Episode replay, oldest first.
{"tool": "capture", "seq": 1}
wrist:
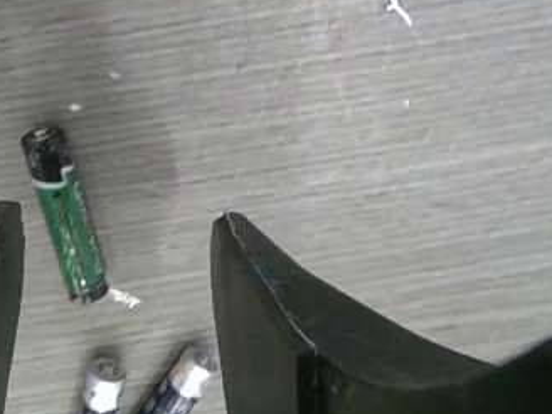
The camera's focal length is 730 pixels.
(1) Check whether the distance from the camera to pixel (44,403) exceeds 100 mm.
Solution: Yes.
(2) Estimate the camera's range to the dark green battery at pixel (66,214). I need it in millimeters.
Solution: 161 mm.
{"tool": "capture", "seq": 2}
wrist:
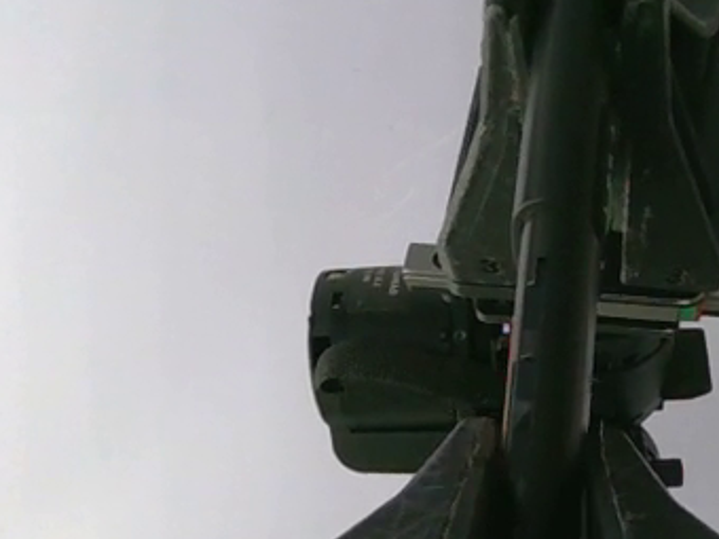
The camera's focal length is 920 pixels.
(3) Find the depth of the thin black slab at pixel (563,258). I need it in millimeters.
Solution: 130 mm.
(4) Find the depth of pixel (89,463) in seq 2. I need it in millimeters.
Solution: 754 mm.
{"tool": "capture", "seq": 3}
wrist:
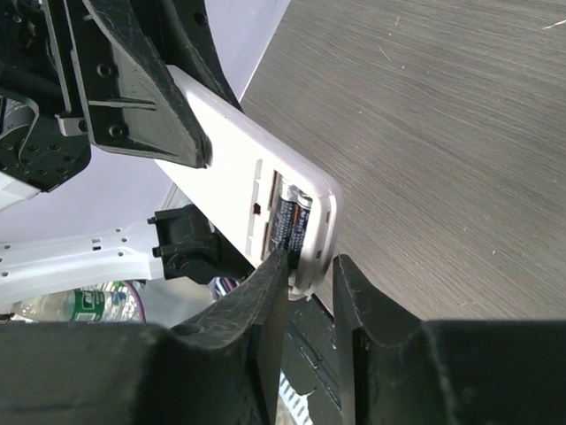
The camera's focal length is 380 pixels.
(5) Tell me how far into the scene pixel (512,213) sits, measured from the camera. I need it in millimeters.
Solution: 323 mm.
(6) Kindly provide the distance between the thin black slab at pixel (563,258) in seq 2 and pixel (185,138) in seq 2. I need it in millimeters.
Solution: 630 mm.
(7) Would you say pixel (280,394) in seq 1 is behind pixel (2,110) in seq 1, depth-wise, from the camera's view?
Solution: No.
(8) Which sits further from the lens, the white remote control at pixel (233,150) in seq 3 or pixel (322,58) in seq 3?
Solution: Pixel (322,58) in seq 3.
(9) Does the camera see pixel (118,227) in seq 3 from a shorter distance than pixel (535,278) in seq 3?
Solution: No.
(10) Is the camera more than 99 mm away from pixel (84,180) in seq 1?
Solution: Yes.
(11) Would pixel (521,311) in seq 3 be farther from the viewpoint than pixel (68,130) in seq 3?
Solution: Yes.
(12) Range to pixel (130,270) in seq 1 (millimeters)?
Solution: 180 mm.
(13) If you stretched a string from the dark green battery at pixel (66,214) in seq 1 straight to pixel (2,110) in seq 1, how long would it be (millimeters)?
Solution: 28 mm.
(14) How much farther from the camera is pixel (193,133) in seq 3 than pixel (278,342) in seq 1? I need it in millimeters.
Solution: 76 mm.
